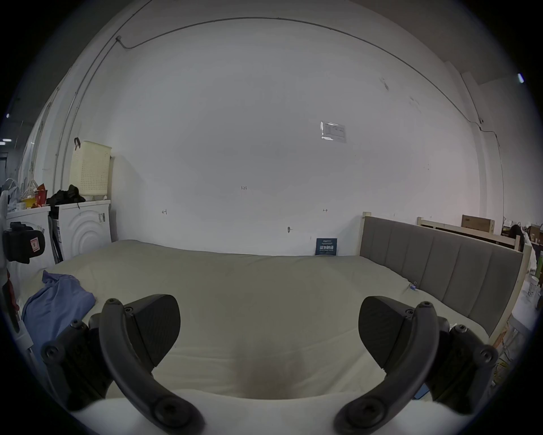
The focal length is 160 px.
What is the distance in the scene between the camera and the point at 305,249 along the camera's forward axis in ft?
3.894

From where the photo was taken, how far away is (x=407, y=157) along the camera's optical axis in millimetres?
1176

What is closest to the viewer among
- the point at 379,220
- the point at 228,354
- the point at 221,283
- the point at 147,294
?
the point at 228,354

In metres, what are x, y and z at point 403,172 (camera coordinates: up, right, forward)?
(0.449, 1.291, 1.187)

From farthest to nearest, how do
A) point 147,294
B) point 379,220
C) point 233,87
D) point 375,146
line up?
point 375,146 > point 233,87 > point 379,220 > point 147,294

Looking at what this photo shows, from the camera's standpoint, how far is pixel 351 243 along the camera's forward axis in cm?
121.0

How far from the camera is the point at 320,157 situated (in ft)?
3.698

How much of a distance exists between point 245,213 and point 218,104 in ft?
2.979

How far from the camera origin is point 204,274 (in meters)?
0.722

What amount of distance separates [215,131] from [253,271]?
1016 mm

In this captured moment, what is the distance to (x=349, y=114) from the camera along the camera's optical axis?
110.3cm

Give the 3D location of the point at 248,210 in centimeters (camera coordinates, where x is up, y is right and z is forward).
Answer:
(5.0, -16.7, 113.0)

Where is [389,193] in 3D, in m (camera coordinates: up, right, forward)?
(0.226, 1.074, 1.196)

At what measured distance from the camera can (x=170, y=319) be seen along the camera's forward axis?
6.5 cm

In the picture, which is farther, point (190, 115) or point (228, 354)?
point (190, 115)

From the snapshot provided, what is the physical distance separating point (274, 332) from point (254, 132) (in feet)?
3.907

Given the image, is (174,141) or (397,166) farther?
(397,166)

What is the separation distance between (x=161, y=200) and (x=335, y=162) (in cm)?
140.6

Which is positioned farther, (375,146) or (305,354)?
(375,146)

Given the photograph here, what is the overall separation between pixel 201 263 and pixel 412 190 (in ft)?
6.444

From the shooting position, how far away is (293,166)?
44.14 inches

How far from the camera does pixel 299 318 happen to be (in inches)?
18.13

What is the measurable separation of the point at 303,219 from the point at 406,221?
111.6cm
